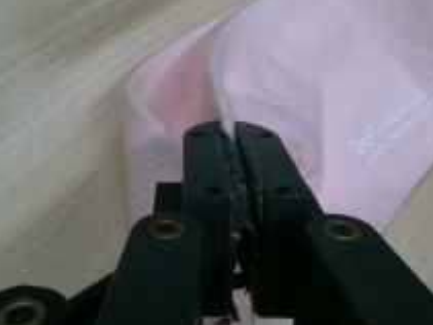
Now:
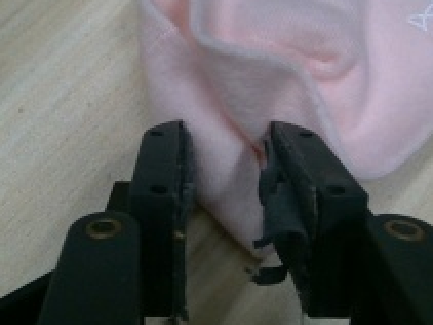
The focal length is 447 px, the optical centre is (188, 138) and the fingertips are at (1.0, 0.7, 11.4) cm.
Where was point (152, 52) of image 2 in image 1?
[138, 149]
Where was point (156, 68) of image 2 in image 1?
[142, 165]
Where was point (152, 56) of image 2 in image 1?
[138, 153]
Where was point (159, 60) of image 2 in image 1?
[144, 157]
